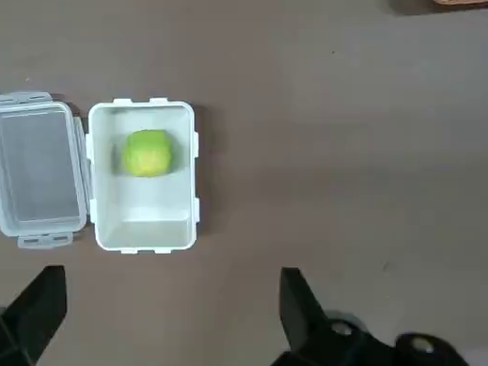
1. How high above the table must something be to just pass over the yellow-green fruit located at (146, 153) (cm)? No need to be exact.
10 cm.
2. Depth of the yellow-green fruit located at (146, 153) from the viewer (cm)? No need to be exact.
53 cm.
